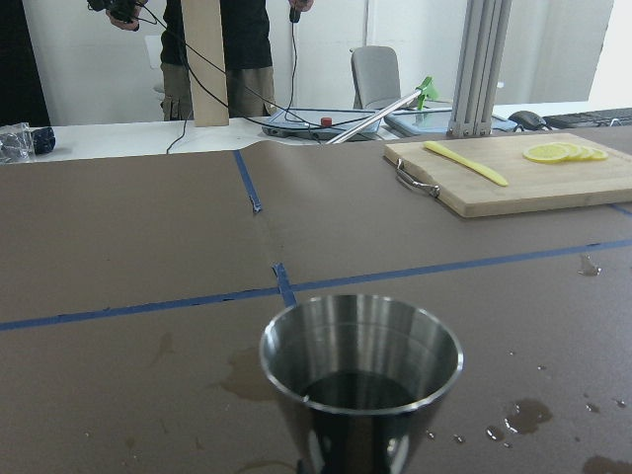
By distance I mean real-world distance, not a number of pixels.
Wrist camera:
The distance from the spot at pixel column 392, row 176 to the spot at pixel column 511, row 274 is 26 cm.
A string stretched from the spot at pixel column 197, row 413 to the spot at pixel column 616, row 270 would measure 37 cm.
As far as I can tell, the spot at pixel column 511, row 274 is 40 cm from the camera.
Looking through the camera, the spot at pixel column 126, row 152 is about 105 cm away.
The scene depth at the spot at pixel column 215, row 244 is 44 cm.
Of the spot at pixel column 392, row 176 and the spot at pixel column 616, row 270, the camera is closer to the spot at pixel column 616, row 270.
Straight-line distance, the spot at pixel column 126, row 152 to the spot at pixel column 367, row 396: 99 cm.
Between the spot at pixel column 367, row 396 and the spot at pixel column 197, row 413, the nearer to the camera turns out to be the spot at pixel column 367, row 396.
